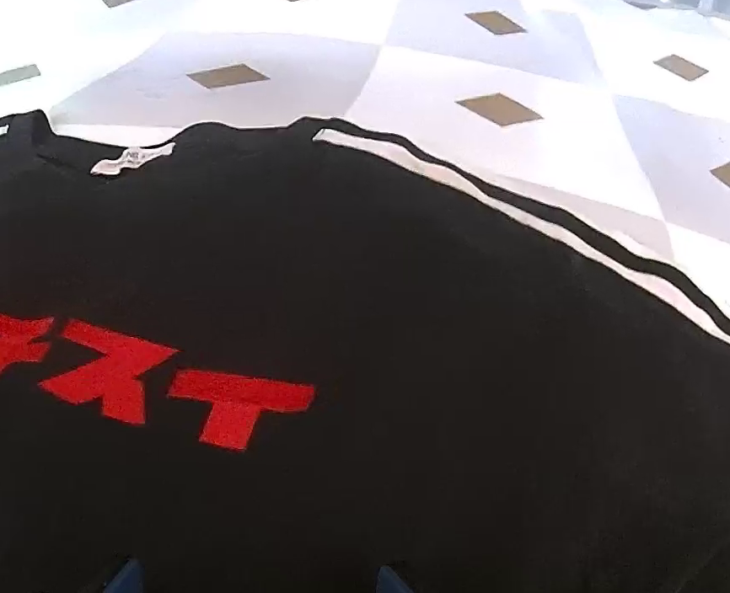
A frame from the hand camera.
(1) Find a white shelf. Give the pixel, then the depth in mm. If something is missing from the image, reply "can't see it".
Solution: can't see it
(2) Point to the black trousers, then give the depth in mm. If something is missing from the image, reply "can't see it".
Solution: can't see it
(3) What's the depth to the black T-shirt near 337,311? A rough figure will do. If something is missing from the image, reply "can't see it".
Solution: 214 mm.
